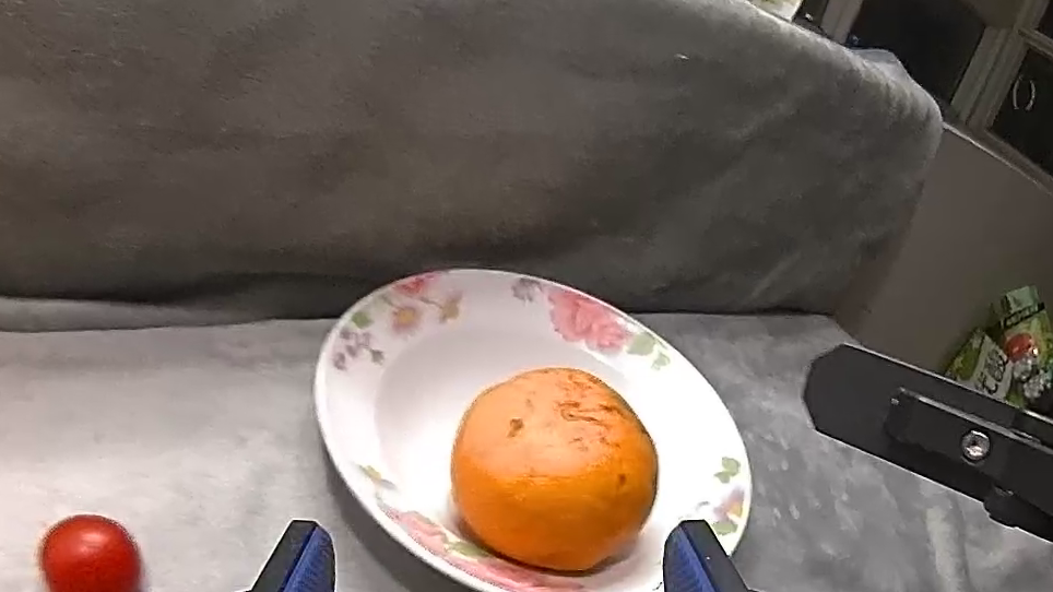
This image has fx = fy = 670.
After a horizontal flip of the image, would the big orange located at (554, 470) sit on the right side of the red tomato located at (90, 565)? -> no
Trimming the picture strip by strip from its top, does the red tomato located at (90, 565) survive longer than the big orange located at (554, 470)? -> yes
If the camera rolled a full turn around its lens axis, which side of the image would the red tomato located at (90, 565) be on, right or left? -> left
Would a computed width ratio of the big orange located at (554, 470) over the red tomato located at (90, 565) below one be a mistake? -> yes
